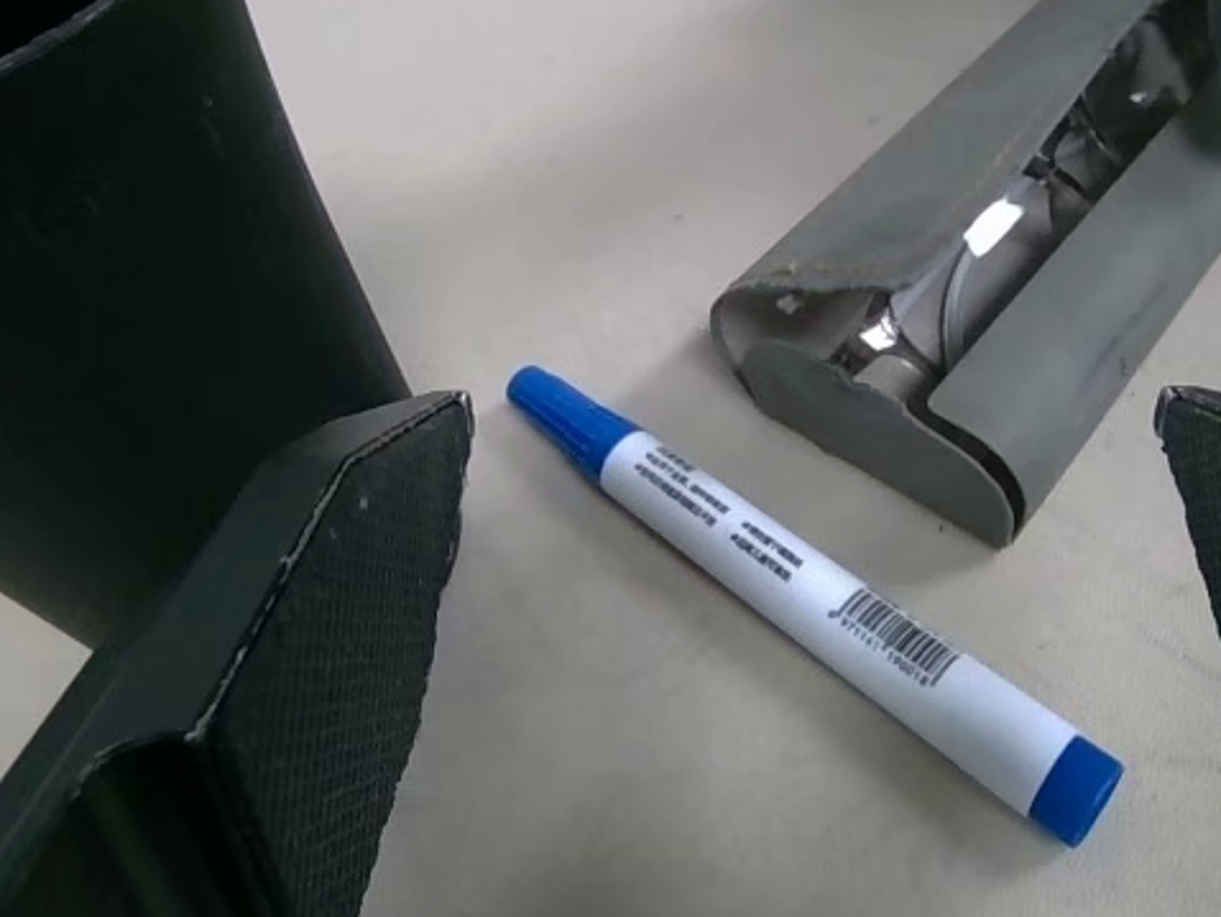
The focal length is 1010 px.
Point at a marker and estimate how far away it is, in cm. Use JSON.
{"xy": [992, 729], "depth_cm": 13.8}
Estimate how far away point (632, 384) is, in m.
0.21
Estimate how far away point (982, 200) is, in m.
0.18
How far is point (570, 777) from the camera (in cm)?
15.7
